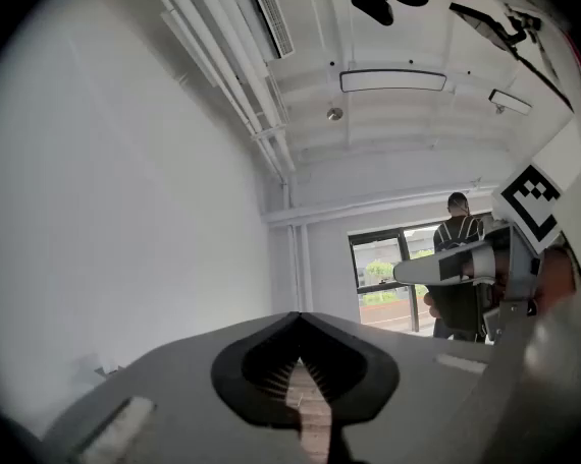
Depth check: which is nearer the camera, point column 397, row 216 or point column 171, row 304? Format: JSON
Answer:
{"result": "point column 171, row 304"}
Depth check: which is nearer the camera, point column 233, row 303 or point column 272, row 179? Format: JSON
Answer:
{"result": "point column 233, row 303"}
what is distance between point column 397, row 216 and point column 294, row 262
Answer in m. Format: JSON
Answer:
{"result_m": 1.71}
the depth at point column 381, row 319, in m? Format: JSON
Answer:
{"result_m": 1.92}
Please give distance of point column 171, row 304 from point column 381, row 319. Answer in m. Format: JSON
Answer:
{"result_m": 2.56}
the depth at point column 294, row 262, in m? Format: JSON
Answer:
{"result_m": 2.07}
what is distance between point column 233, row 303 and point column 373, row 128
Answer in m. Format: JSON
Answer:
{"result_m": 3.12}
